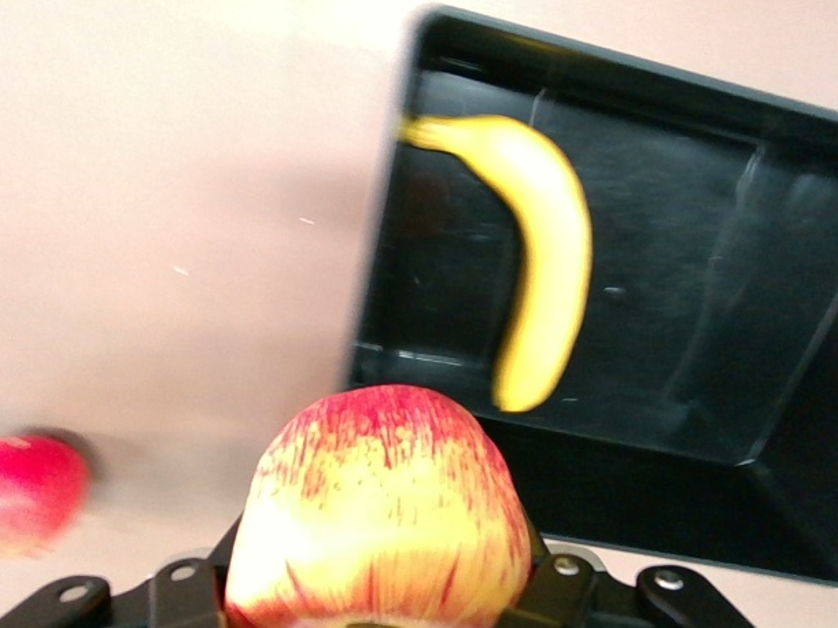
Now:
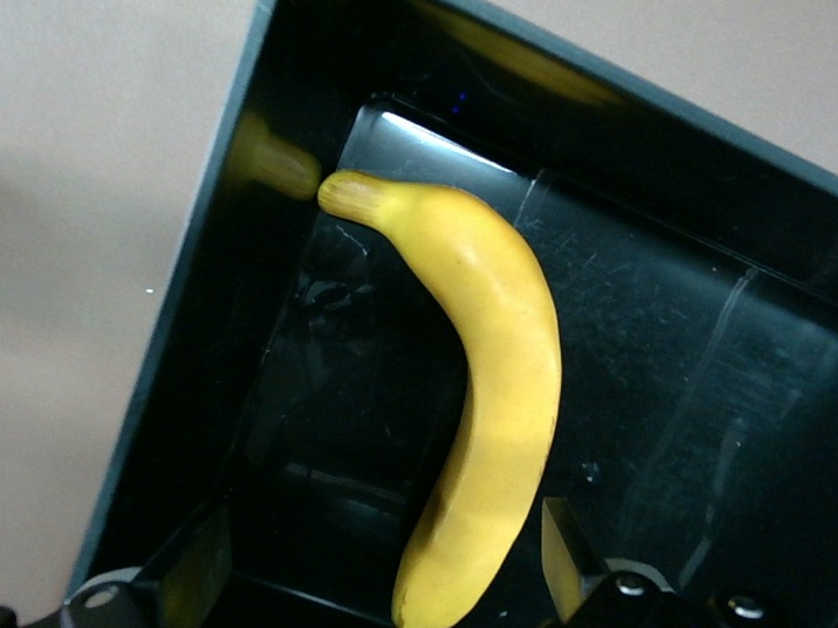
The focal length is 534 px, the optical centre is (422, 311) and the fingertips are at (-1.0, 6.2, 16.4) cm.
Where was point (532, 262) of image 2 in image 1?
[562, 160]
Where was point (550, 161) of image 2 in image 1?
[558, 84]
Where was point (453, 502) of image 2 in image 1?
[526, 323]
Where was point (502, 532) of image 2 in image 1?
[561, 335]
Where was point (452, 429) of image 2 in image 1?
[514, 277]
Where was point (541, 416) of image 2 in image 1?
[578, 260]
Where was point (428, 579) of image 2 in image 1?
[519, 371]
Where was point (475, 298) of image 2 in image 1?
[524, 186]
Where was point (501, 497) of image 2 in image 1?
[557, 316]
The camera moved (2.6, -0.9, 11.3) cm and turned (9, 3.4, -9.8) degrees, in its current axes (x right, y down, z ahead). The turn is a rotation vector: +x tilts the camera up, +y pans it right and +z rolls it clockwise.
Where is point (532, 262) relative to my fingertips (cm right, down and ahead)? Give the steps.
Same point in image 1: (562, 160)
Lens distortion: small
Without the rotation = (562, 160) rotated by (-9, -3.4, 9.8) degrees = (541, 271)
Disparity in x = 541 - 532 = 9 px, too small to triangulate
Estimated depth ≈ 19.6 cm
Right of the camera = (x - centre x) * depth / focal length = (532 - 422) * 19.6 / 534 = 4.0 cm
Down from the camera = (y - centre y) * depth / focal length = (262 - 311) * 19.6 / 534 = -1.8 cm
From the fingertips = (right, down, depth) - fingertips = (4.0, -1.8, 19.6) - (-1.0, 6.2, 16.4) = (5.0, -8.0, 3.2) cm
Between the fingers? no
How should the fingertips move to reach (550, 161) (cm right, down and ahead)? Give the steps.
Same point in image 1: (558, 84)
Lens distortion: small
Without the rotation = (558, 84) rotated by (-9, -3.4, 9.8) degrees = (546, 201)
Disparity in y = 201 - 161 = 40 px
Pixels from centre = 201 - 311 = -110 px
Depth = (focal length * move down - pixels from centre * move ahead) / disparity = (534 * (-0.9) - (-110) * 11.3) / 40 = (-480.6 - (-1243)) / 40 = 762.4 / 40 = 19.1 cm
Right of the camera = (x - centre x) * depth / focal length = (550 - 422) * 19.1 / 534 = 4.6 cm
Down from the camera = (y - centre y) * depth / focal length = (161 - 311) * 19.1 / 534 = -5.4 cm
From the fingertips = (right, down, depth) - fingertips = (4.6, -5.4, 19.1) - (-1.0, 6.2, 16.4) = (5.6, -11.6, 2.7) cm
Between the fingers? no
